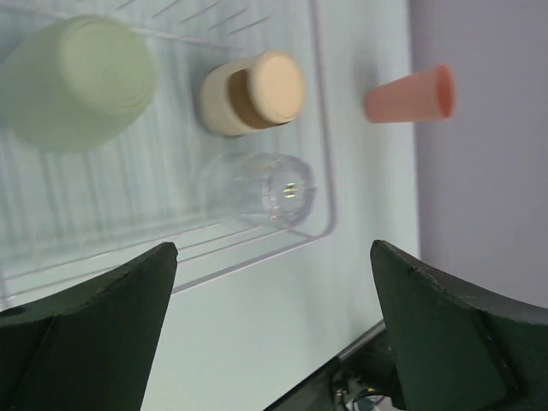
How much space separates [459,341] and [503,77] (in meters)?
0.753

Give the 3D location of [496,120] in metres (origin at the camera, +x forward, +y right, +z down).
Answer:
(0.668, 0.442, -0.177)

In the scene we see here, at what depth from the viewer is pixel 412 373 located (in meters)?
0.104

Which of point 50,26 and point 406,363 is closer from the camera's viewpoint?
point 406,363

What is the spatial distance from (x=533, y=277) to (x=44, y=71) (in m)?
0.844

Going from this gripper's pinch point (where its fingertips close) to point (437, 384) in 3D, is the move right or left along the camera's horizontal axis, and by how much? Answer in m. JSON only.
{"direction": "right", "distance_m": 0.044}

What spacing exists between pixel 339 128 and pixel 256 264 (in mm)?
264

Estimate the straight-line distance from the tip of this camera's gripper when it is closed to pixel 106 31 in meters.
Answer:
0.147

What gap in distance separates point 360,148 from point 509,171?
33.4cm

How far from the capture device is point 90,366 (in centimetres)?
8.2

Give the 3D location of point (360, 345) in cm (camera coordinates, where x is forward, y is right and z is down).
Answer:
(58.9, 14.7, 24.3)

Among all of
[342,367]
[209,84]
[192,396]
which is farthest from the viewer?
[342,367]

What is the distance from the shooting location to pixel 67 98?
17.5 centimetres

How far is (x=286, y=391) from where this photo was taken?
47.2 cm

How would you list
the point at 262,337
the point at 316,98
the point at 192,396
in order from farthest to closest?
the point at 316,98, the point at 262,337, the point at 192,396

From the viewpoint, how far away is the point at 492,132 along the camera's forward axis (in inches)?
26.58

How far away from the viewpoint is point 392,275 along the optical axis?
0.394ft

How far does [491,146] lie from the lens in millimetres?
682

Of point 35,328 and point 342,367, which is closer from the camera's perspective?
point 35,328

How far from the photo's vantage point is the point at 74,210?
0.931 feet

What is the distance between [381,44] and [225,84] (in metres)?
0.448

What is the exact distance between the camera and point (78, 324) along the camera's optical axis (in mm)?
78

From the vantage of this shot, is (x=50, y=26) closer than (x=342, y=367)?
Yes

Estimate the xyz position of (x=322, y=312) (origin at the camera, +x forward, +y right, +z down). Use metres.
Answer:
(0.524, 0.071, 0.163)

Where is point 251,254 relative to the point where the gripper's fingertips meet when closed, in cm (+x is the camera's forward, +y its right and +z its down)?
(27.2, -3.1, 4.1)

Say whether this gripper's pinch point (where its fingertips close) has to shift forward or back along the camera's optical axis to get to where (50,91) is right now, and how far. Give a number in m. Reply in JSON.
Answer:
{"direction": "forward", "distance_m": 0.029}

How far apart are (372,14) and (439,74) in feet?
0.590
